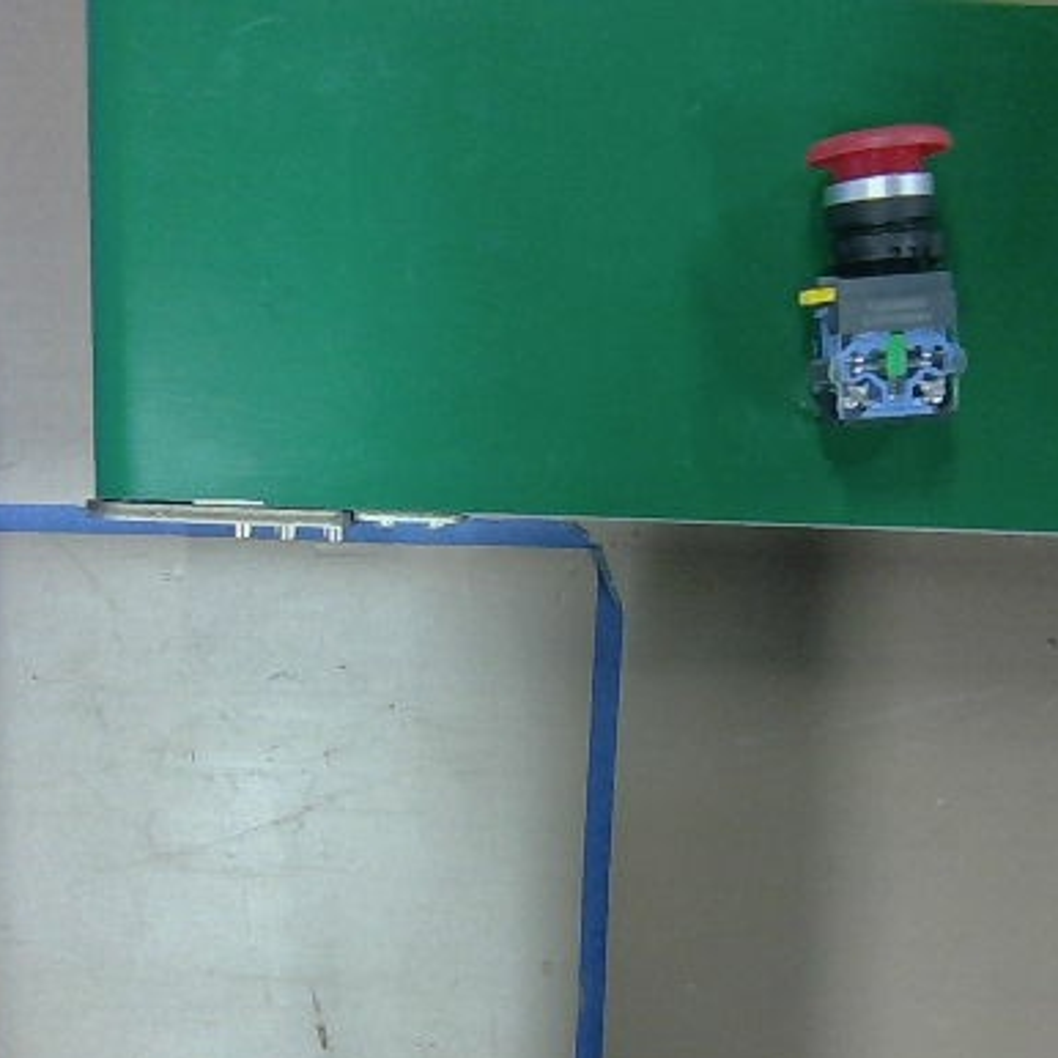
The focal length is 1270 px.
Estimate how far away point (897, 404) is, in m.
0.355
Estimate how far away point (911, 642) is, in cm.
45.9
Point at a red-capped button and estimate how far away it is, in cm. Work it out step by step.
Position in the image: (872, 152)
Opposite edges: (809, 162), (953, 142)
Apparent span = √((953 - 809)² + (162 - 142)²) = 145 px
Real span ≈ 3.9 cm
Distance = focal length × real span / apparent span = 1270 × 3.9 / 145 = 34.2 cm
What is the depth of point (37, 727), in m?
0.466
